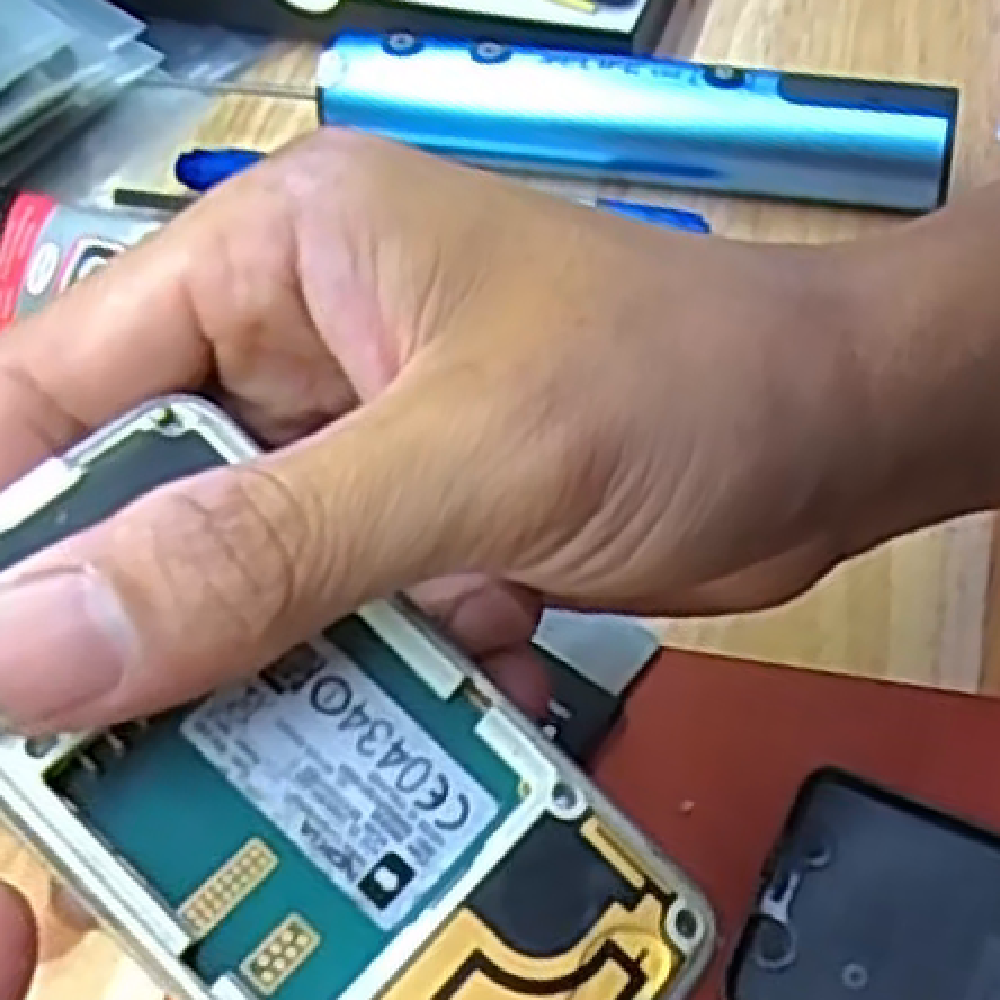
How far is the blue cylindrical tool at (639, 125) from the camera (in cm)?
35.0
